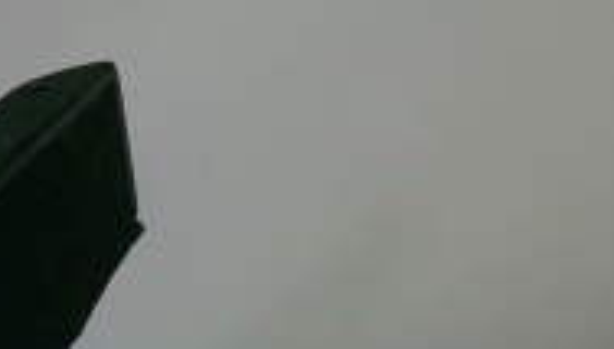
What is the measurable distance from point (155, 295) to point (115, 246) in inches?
5.07

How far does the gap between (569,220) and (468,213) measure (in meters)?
0.030

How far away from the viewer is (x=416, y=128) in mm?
243

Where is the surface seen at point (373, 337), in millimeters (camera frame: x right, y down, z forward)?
(18, 43, 190)

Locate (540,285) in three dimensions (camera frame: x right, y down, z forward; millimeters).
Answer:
(63, 30, 188)

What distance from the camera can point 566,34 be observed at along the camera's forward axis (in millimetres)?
261

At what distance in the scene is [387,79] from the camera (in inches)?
10.46

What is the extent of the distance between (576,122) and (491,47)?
0.053 metres

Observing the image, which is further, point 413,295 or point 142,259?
point 142,259

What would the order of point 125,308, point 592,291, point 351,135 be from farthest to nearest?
point 351,135, point 125,308, point 592,291

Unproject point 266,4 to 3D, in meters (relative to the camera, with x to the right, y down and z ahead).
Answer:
(-0.018, -0.078, 0.324)

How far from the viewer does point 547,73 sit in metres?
0.247

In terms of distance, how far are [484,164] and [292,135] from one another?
70 mm

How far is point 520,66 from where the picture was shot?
0.832 feet

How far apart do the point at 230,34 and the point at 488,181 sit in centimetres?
14.4

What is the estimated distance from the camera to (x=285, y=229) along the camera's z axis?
224mm

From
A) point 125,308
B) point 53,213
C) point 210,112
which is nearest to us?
point 53,213

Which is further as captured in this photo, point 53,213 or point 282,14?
point 282,14

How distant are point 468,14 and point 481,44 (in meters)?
0.022

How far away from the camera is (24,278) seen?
0.077 m

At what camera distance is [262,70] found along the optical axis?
0.945 feet

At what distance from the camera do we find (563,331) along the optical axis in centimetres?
17.7

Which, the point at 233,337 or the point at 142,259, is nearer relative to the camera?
the point at 233,337
